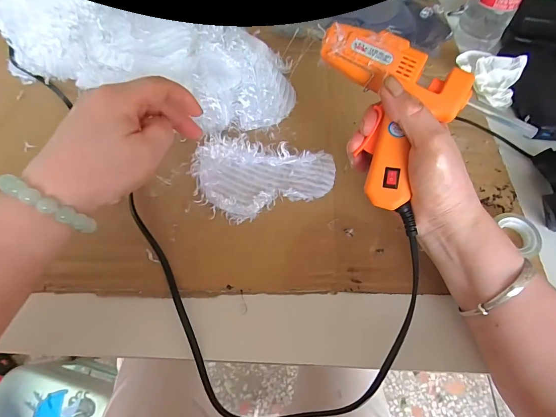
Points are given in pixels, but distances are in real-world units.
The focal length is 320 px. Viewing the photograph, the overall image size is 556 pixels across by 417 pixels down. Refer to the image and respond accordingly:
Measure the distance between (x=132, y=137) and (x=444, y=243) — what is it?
0.759ft

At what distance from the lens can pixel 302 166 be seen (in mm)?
325

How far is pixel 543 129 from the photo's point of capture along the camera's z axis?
34.2 centimetres

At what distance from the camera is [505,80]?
0.38 metres

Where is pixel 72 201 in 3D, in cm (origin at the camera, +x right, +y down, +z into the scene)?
(-12.4, -0.4, 21.1)

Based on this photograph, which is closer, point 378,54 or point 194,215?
point 378,54

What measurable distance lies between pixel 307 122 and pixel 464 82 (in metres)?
0.18

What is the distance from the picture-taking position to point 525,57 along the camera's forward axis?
0.37m

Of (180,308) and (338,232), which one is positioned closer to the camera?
(180,308)

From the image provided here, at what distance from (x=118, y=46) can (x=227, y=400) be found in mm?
907

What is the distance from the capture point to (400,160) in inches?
8.92

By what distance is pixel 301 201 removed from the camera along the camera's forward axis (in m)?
0.31

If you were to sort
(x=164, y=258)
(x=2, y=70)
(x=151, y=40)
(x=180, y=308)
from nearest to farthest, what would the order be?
(x=180, y=308)
(x=164, y=258)
(x=151, y=40)
(x=2, y=70)

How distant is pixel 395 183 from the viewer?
0.23 m

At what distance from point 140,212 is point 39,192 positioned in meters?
0.10

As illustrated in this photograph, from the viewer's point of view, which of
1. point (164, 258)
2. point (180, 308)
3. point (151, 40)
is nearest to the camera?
point (180, 308)

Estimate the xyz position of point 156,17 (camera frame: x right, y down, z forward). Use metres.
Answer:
(-0.124, -0.197, 0.349)

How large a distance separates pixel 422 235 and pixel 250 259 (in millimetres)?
145

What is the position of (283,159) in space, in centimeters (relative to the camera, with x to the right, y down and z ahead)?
(0.6, -5.0, 32.7)

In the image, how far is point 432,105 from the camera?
0.22 meters

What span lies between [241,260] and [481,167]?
0.27 metres

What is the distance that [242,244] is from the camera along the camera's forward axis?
0.957 feet

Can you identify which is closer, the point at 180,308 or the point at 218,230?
the point at 180,308
